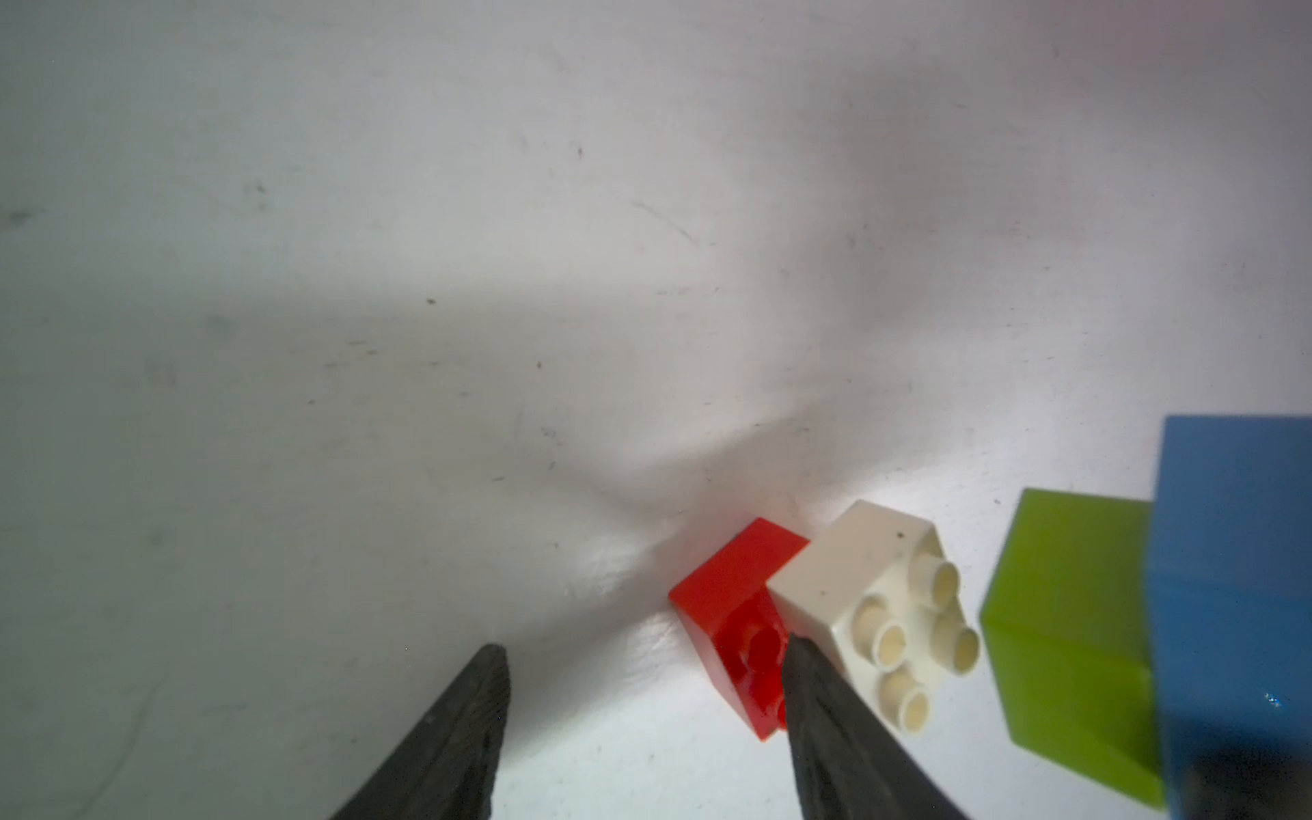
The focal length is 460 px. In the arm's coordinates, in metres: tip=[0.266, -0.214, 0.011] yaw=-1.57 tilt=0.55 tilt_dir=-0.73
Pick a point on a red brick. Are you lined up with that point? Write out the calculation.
Red brick: at (738, 603)
Spot straight below the gripper: (643, 653)
Offset right in the image ≈ 0.015 m
Offset up in the image ≈ 0.013 m
Image right, in the arm's axes = (cos(yaw), sin(yaw)) = (cos(-1.57), sin(-1.57)) = (0.001, -1.000)
Image up, in the arm's axes = (-sin(yaw), cos(yaw)) = (1.000, 0.001)
Move = offset right × image right + offset up × image up = 0.015 × (0.001, -1.000) + 0.013 × (1.000, 0.001) = (0.013, -0.015) m
Goal = tip + move = (0.266, -0.214) + (0.013, -0.015) = (0.279, -0.229) m
Distance to move = √(0.013² + (-0.015)²) = 0.01985 m
Lined up (within 0.02 m)? 0.01985 < 0.02, so yes
